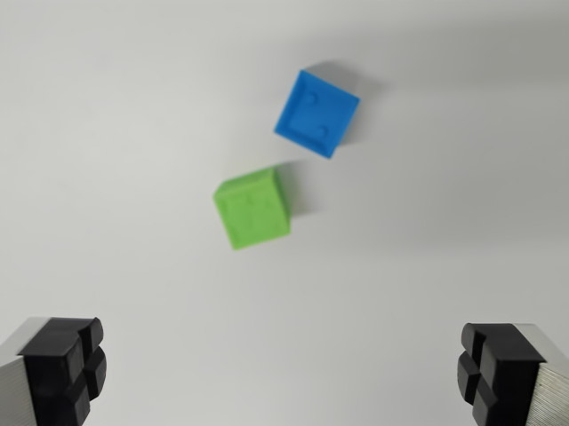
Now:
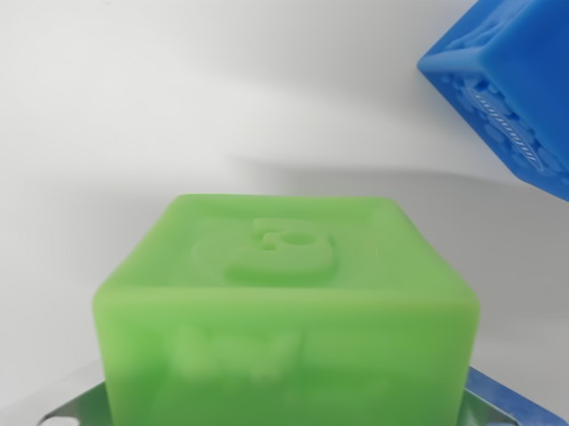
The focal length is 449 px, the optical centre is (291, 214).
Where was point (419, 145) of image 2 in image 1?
[288, 150]
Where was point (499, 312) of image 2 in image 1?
[342, 199]
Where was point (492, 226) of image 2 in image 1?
[325, 169]
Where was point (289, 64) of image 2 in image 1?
[236, 138]
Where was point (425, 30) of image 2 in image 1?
[274, 114]
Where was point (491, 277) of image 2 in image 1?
[333, 187]
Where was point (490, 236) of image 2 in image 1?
[326, 172]
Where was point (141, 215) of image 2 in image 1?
[205, 204]
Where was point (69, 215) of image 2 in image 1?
[181, 212]
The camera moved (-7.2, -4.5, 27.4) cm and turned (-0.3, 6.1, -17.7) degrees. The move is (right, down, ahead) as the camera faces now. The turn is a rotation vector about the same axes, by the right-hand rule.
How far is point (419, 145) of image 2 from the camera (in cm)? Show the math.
Same point in image 1: (288, 150)
Lens distortion: small
With the camera's turn undone = (288, 150) rotated by (0.3, -6.1, 17.7) degrees = (261, 142)
Disparity in x = 261 - 419 = -158 px
Pixels from centre = 261 - 291 = -30 px
Depth = (focal length × move right - pixels from centre × move ahead) / disparity = (449 × (-7.2) - (-30) × 27.4) / (-158) = (-3232.8 - (-822)) / (-158) = -2410.8 / (-158) = 15.3 cm
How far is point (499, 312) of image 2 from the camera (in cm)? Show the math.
Same point in image 1: (342, 199)
Lens distortion: small
With the camera's turn undone = (342, 199) rotated by (0.3, -6.1, 17.7) degrees = (297, 206)
Disparity in x = 297 - 499 = -202 px
Pixels from centre = 297 - 291 = 6 px
Depth = (focal length × move right - pixels from centre × move ahead) / disparity = (449 × (-7.2) - 6 × 27.4) / (-202) = (-3232.8 - 164.4) / (-202) = -3397.2 / (-202) = 16.8 cm
